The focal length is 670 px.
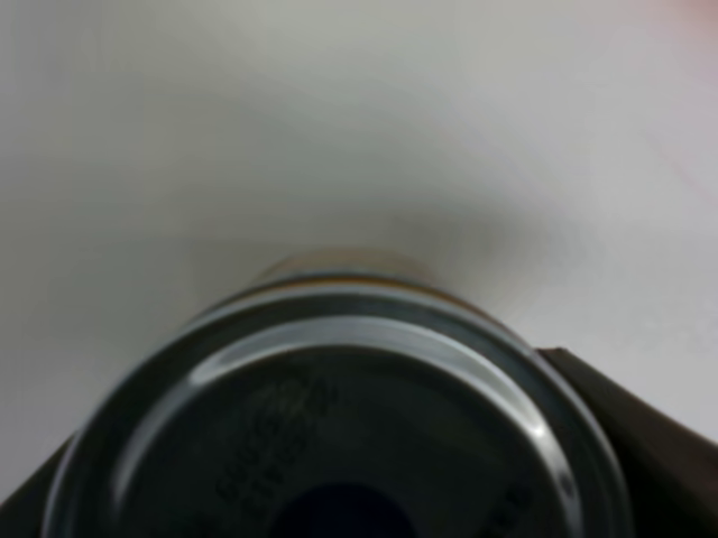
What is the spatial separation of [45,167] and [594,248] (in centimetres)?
13.0

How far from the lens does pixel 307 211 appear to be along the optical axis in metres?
0.16

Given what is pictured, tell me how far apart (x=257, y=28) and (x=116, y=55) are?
0.03 meters

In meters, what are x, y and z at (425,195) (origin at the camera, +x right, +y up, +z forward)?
(0.016, 0.018, 0.158)

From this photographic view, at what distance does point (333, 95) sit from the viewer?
159mm

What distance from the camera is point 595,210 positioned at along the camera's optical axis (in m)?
0.16

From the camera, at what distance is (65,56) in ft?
0.53

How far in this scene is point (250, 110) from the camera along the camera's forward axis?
0.523ft

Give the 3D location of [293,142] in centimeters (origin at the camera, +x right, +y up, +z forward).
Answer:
(-1.5, 3.1, 15.9)

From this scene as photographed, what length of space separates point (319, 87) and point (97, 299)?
0.07m

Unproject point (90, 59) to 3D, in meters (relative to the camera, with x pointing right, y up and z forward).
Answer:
(-0.063, 0.050, 0.160)

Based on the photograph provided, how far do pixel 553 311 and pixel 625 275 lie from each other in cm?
1.8

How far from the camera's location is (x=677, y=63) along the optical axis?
15.7 centimetres

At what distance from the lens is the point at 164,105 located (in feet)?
0.53

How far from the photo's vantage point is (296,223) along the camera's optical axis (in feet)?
0.52

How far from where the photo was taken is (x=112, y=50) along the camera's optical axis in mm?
160

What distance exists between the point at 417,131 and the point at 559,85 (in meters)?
0.03

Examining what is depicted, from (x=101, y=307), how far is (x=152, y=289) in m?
0.01
